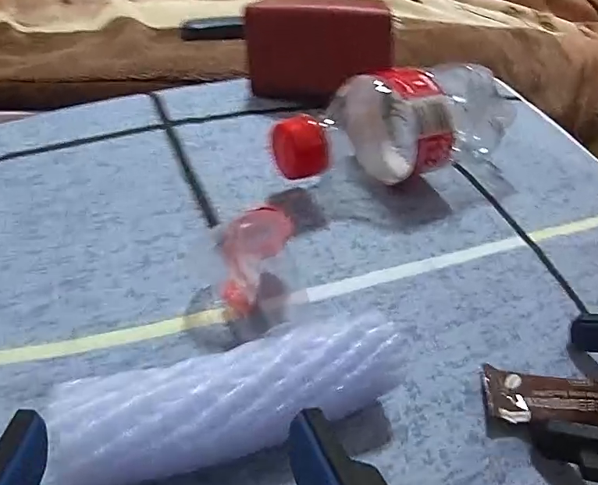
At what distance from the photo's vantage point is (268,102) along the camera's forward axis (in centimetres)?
32.0

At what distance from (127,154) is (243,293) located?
0.439 feet

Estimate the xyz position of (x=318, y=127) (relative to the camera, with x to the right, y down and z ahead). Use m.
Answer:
(0.011, -0.054, 0.223)

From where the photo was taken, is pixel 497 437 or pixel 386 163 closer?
pixel 497 437

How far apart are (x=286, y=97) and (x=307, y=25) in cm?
5.5

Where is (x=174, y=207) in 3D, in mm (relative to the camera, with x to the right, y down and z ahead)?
(-60, -17, 230)

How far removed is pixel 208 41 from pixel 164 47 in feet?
0.211

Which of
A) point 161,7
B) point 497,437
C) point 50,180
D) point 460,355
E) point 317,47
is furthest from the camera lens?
point 161,7

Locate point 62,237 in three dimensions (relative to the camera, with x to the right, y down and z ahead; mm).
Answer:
(-110, -4, 207)

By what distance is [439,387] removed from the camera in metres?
0.172

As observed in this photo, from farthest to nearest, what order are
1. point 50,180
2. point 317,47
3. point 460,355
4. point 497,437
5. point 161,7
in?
point 161,7 → point 317,47 → point 50,180 → point 460,355 → point 497,437

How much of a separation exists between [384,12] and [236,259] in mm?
207

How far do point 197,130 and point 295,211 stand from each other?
9.4 centimetres

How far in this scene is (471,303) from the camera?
0.678 feet

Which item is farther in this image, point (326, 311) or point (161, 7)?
point (161, 7)

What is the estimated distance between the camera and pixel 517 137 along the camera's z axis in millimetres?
337

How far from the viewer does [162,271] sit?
0.197 meters

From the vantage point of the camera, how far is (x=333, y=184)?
0.258 metres

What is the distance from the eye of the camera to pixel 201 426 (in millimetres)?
121

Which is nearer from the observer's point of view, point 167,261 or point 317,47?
point 167,261

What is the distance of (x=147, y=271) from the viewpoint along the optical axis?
0.196 meters

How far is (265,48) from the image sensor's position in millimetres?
302

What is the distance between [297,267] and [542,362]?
0.118 meters
